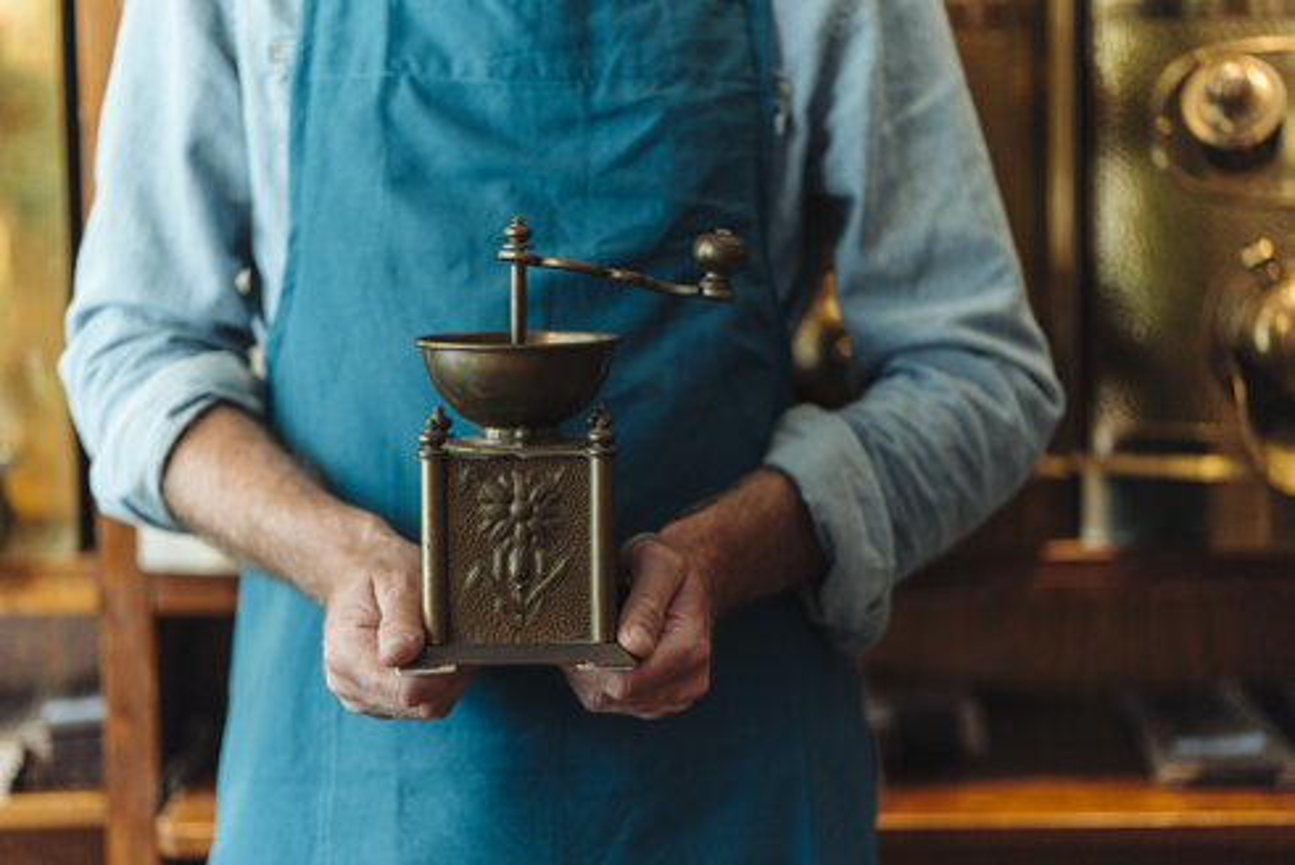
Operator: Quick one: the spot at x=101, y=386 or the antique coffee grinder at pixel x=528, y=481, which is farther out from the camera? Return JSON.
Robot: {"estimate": "spot at x=101, y=386"}
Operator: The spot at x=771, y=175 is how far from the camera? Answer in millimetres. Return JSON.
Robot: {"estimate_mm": 1450}
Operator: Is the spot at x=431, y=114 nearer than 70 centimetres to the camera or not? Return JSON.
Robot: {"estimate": false}
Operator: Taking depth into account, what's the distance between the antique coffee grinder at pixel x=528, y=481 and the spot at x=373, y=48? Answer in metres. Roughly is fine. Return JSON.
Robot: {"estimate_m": 0.33}
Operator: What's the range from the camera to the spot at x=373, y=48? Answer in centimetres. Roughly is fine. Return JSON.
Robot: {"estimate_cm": 137}
